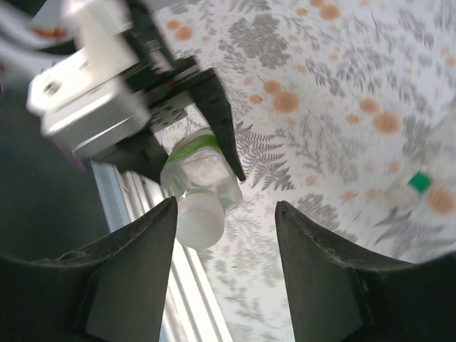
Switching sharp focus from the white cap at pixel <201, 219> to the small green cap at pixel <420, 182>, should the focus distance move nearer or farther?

Farther.

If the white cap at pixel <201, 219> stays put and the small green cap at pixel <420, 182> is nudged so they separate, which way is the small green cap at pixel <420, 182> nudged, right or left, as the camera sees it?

Right.

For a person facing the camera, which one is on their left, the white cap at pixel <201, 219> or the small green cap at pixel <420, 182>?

The small green cap.

